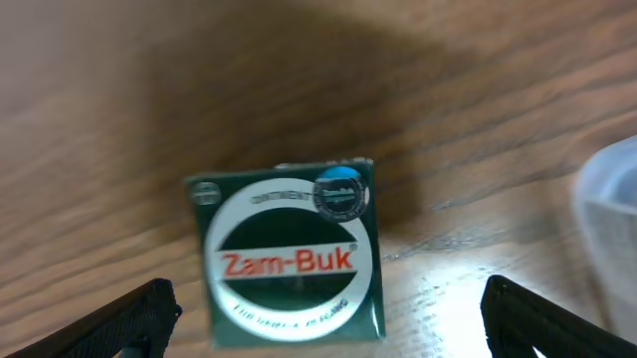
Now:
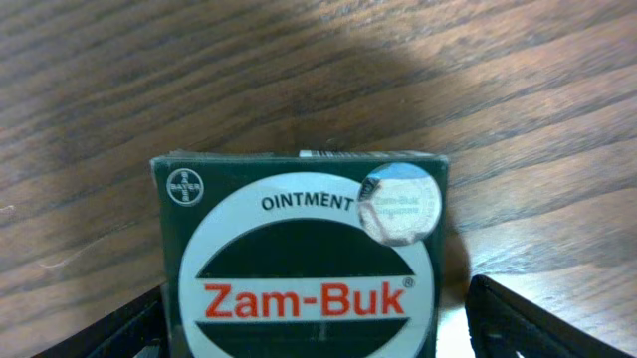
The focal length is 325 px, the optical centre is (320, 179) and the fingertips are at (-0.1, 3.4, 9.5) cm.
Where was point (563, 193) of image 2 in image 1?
[484, 187]
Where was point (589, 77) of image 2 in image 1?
[494, 99]
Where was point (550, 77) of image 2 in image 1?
[464, 101]
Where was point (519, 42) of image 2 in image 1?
[437, 77]
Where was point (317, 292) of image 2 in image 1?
[293, 255]
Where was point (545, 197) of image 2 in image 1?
[471, 190]
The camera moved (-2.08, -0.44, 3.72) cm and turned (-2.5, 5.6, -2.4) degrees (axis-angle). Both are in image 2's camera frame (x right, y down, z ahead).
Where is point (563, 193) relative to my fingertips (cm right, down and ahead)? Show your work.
Match in image 1: (484, 187)
Lens distortion: small
Corrected for the turn = (484, 187) rotated by (2.5, -5.6, 2.4) degrees = (446, 179)
Disparity in x = 446 - 563 = -117 px
Pixels from centre = 446 - 320 = 126 px
Depth = (focal length * move right - pixels from centre * move ahead) / disparity = (325 * (-2.08) - 126 * 3.72) / (-117) = (-676 - 468.72) / (-117) = -1144.72 / (-117) = 9.8 cm
Right of the camera = (x - centre x) * depth / focal length = (563 - 320) * 9.8 / 325 = 7.3 cm
Down from the camera = (y - centre y) * depth / focal length = (193 - 179) * 9.8 / 325 = 0.4 cm
Offset = (right, down, depth) - fingertips = (7.3, 0.4, 9.8) - (-0.1, 3.4, 9.5) = (7.4, -3.0, 0.3) cm
Between the fingers? no
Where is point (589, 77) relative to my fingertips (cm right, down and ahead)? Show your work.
Match in image 1: (494, 99)
Lens distortion: small
Corrected for the turn = (494, 99) rotated by (2.5, -5.6, 2.4) degrees = (460, 94)
Disparity in x = 460 - 589 = -129 px
Pixels from centre = 460 - 320 = 140 px
Depth = (focal length * move right - pixels from centre * move ahead) / disparity = (325 * (-2.08) - 140 * 3.72) / (-129) = (-676 - 520.8) / (-129) = -1196.8 / (-129) = 9.3 cm
Right of the camera = (x - centre x) * depth / focal length = (589 - 320) * 9.3 / 325 = 7.7 cm
Down from the camera = (y - centre y) * depth / focal length = (77 - 179) * 9.3 / 325 = -2.9 cm
Offset = (right, down, depth) - fingertips = (7.7, -2.9, 9.3) - (-0.1, 3.4, 9.5) = (7.8, -6.3, -0.2) cm
Between the fingers? no
